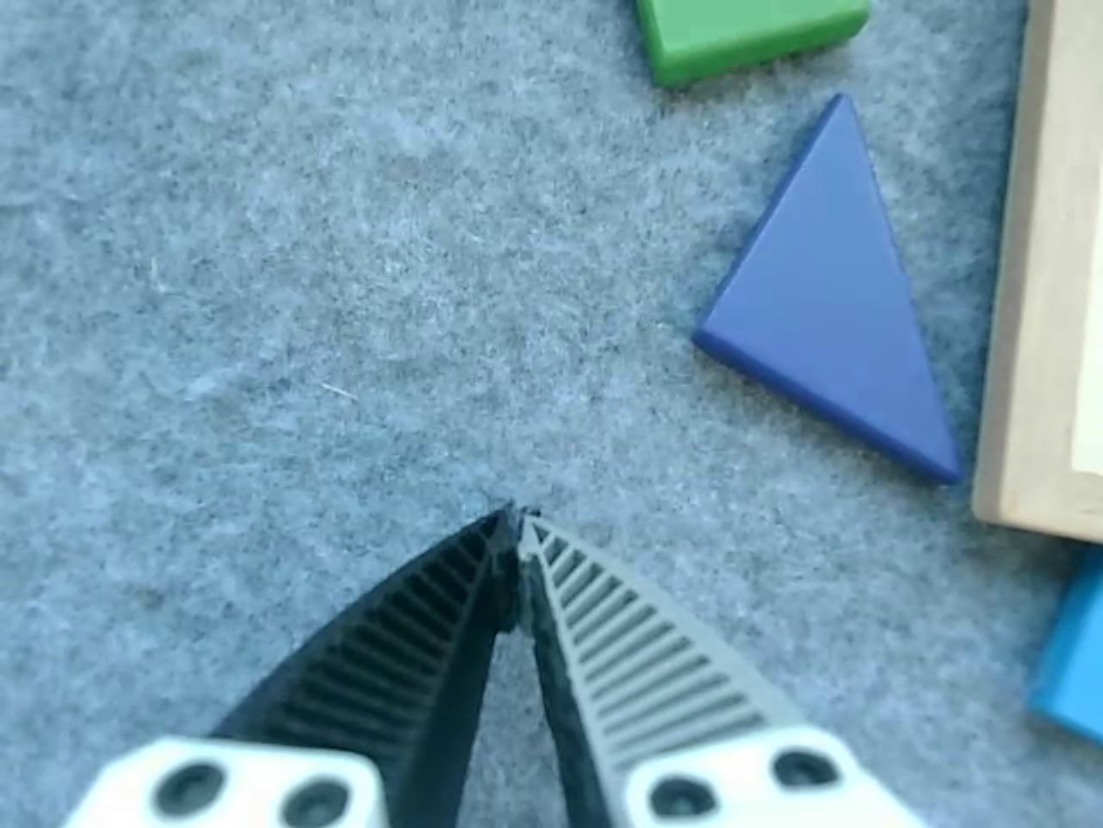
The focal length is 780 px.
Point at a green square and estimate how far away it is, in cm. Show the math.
Pixel: (743, 28)
Edge pixels: (645, 43), (838, 43)
Span in pixels = 838 - 645 = 193 px
Real span ≈ 3.2 cm
Depth = focal length * real span / span in pixels = 780 * 3.2 / 193 = 12.9 cm
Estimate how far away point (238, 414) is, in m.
0.135
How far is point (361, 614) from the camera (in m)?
0.099
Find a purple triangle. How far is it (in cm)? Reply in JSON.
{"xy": [835, 294], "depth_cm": 12.1}
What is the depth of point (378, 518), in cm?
13.2
